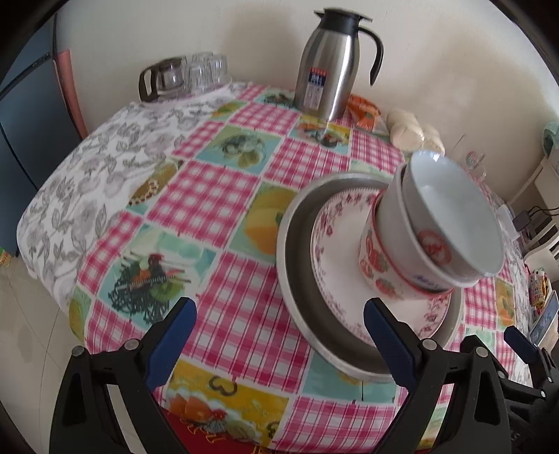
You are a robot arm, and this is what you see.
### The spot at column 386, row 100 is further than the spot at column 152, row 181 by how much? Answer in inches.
6.8 inches

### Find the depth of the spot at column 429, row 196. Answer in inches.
5.7 inches

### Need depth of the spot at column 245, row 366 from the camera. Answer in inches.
6.8 inches

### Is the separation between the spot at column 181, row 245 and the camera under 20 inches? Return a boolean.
True

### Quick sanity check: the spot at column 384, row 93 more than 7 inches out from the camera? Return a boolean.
True

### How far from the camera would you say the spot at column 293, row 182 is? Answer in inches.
12.0 inches

